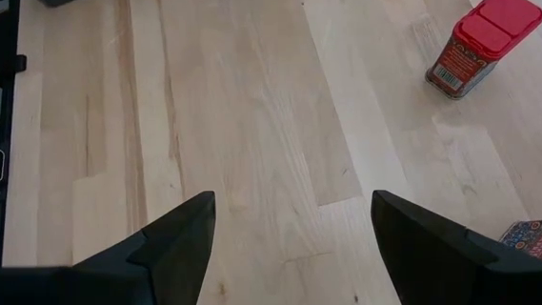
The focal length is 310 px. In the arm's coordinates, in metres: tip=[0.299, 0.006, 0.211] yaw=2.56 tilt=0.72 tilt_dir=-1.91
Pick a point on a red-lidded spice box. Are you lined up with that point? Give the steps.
Red-lidded spice box: at (501, 22)
Spot straight below the gripper: (316, 235)
Offset right in the image ≈ 0.169 m
Offset up in the image ≈ 0.170 m
Image right, in the arm's axes = (cos(yaw), sin(yaw)) = (cos(2.56), sin(2.56)) = (-0.836, 0.549)
Image up, in the arm's axes = (-sin(yaw), cos(yaw)) = (-0.549, -0.836)
Move = offset right · image right + offset up · image up = 0.169 · (-0.836, 0.549) + 0.170 · (-0.549, -0.836) = (-0.235, -0.049) m
Target = tip + move = (0.299, 0.006) + (-0.235, -0.049) = (0.064, -0.043) m
Length of the move = √((-0.235)² + (-0.049)²) = 0.240 m
Lined up (within 0.02 m)? 0.240 ≥ 0.02, so no
